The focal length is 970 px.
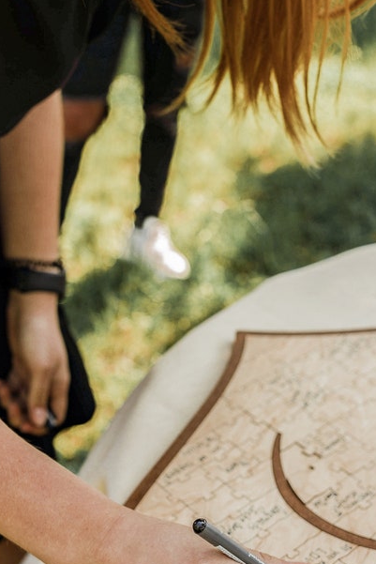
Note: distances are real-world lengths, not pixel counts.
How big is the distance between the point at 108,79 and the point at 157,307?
2.66 feet

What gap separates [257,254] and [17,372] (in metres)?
1.98

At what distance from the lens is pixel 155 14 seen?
55.0 inches

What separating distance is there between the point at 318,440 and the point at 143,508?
0.26 metres

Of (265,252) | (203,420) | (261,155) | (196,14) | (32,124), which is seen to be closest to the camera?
(203,420)

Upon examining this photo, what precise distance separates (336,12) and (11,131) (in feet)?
1.76

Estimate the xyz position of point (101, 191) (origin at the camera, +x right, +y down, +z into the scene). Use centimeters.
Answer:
(-34, -36, 394)

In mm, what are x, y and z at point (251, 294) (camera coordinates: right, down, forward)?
(110, 21, 1672)

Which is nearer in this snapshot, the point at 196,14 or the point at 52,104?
the point at 52,104

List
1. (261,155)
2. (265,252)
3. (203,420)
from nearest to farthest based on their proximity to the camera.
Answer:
1. (203,420)
2. (265,252)
3. (261,155)

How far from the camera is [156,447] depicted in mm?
1299

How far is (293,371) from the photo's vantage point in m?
1.41

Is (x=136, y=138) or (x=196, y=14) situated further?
(x=136, y=138)

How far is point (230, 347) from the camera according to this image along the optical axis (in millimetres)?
1500

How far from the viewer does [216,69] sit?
1599 mm

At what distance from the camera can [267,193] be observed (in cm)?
393

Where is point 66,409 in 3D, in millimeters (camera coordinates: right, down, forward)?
(-211, 221, 1669)

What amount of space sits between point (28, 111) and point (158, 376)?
1.40 feet

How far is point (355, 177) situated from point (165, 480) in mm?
2976

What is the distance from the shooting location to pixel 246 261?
3492 millimetres

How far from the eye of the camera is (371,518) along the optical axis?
1.12 metres

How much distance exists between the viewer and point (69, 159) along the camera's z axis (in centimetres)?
238

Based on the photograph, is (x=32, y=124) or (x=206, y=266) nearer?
(x=32, y=124)
